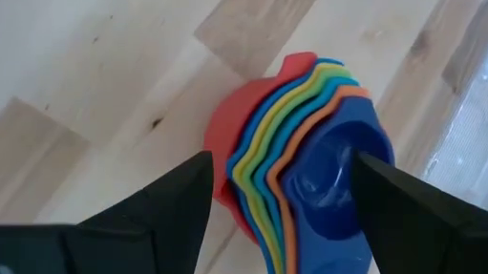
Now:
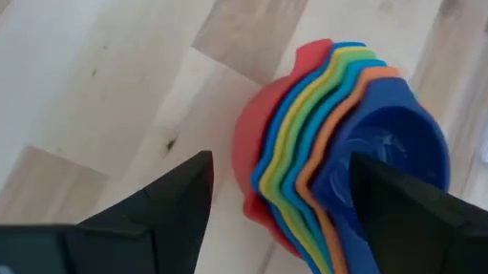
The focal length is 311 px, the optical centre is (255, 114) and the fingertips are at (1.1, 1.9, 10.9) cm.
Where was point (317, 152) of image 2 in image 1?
[289, 151]
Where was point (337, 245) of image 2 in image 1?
[293, 235]
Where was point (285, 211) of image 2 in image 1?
[251, 198]
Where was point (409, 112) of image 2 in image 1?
[371, 129]
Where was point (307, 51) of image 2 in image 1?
[294, 59]
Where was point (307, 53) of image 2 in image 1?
[293, 62]
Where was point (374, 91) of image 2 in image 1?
[346, 106]
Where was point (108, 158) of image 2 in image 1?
[93, 126]
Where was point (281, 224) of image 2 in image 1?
[245, 210]
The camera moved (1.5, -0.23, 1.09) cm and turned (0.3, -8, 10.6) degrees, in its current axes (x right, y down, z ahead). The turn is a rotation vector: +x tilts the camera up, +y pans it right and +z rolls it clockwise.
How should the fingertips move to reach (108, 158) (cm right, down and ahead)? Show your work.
In image 1: (93, 126)
Lens distortion: small
Corrected for the turn = (93, 126) rotated by (-0.3, 8, -10.6) degrees = (149, 151)
Shift in x = 149 - 108 = 41 px
Pixels from centre = 149 - 255 = -106 px
Depth = (focal length * move right - pixels from centre * move ahead) / shift = (311 * 1.5 - (-106) * 1.09) / 41 = (466.5 - (-115.54)) / 41 = 582.04 / 41 = 14.2 cm
Right of the camera = (x - centre x) * depth / focal length = (108 - 255) * 14.2 / 311 = -6.7 cm
Down from the camera = (y - centre y) * depth / focal length = (158 - 114) * 14.2 / 311 = 2.0 cm
From the fingertips = (right, down, depth) - fingertips = (-6.7, 2.0, 14.2) - (1.1, 1.9, 10.9) = (-7.8, 0.1, 3.3) cm
Between the fingers? no
